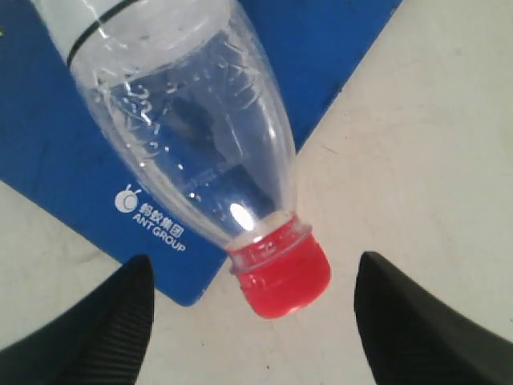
Measured from the fingertips, the blue binder is 11 centimeters away.
The straight-line distance between the gripper tips and the bottle is 7 centimeters.
